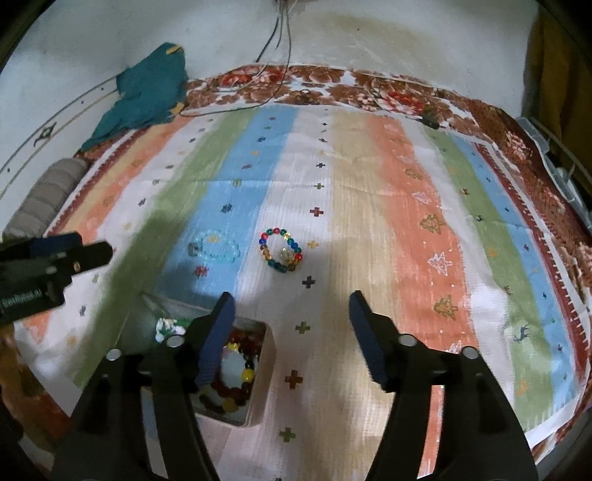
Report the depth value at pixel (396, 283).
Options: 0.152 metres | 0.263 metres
0.263 metres
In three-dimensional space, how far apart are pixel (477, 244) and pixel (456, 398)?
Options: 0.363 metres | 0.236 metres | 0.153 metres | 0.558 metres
0.363 metres
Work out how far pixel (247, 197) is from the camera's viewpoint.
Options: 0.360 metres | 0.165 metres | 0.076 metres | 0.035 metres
0.360 metres
